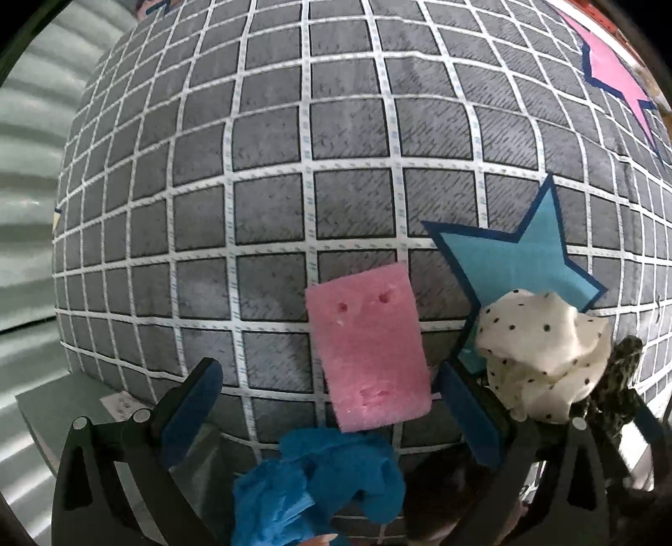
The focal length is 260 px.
Operator: Depth reading at the grey checked cloth located at (294,168)? (in cm)
Robot: Approx. 10.3 cm
Operator: Tell me the distance between the grey checked cloth located at (294,168) and the blue star located at (512,260). (in cm)
Robot: Approx. 10.5 cm
Operator: Let me know whether the spot at pixel (155,126) is farther from the camera than 6 cm. Reply YES or NO.
Robot: YES
Operator: Let me know the depth of the spot at pixel (171,411). (in cm)
Robot: Approx. 6.3 cm
